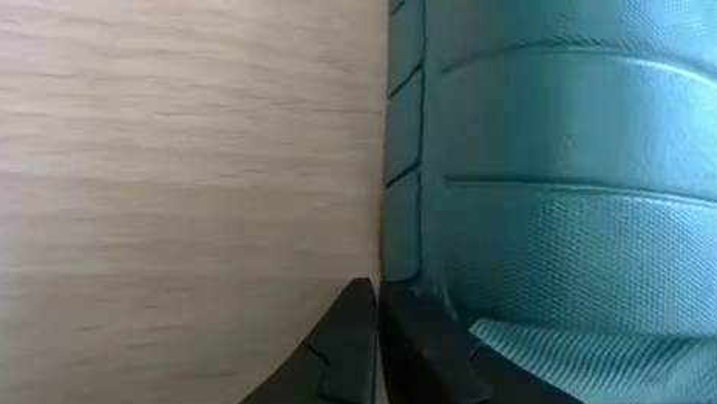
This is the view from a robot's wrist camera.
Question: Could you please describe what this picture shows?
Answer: A close-up view shows a textured teal object with grooved edges on a light wood-grain surface, with the dark tips of a gripper at the bottom.

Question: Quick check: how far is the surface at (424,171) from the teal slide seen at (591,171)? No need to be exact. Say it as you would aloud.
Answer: Thirty-four millimetres.

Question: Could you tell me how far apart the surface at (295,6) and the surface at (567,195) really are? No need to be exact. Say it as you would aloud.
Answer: Seventy-eight millimetres.

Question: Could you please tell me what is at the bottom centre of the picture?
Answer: Dark gripper fingers.

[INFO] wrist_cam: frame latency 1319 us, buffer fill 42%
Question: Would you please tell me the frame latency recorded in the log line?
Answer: The frame latency is 1319 us.

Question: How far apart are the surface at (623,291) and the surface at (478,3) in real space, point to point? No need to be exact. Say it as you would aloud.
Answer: Sixty-three millimetres.

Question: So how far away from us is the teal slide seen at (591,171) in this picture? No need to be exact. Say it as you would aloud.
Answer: Ninety-four millimetres.

